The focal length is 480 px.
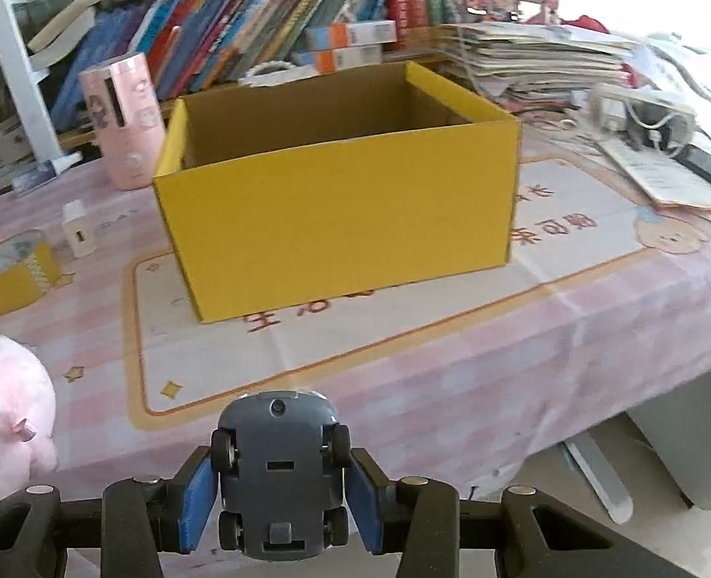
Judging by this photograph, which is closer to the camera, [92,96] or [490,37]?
[92,96]

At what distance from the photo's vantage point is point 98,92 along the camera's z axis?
0.473 metres

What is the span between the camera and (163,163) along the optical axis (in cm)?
29.2

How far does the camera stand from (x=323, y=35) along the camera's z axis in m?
0.745

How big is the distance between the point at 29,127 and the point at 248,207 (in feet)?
1.867

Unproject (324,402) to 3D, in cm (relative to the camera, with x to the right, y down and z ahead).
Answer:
(-0.8, 3.1, 13.3)

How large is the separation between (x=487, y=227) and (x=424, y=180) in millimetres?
67

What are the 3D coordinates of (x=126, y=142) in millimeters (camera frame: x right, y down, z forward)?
(-261, -180, 515)

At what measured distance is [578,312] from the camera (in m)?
0.329

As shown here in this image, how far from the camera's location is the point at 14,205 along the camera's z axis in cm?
58.5

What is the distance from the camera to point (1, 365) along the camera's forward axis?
0.120 m

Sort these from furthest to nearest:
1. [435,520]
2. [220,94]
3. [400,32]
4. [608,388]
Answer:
[400,32] → [220,94] → [608,388] → [435,520]

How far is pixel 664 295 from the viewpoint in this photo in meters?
0.355

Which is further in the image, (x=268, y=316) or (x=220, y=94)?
(x=220, y=94)

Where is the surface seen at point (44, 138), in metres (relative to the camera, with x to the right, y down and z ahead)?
(-0.470, -0.251, 0.631)

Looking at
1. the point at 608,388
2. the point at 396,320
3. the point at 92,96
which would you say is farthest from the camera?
the point at 92,96

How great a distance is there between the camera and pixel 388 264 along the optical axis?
1.135ft

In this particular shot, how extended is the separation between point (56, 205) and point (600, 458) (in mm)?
1183

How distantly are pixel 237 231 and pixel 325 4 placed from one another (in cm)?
65.2

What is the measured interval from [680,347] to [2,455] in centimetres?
53.2

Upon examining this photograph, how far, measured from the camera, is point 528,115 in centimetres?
65.0

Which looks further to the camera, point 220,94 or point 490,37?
point 490,37

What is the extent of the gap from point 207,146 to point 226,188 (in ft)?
0.696
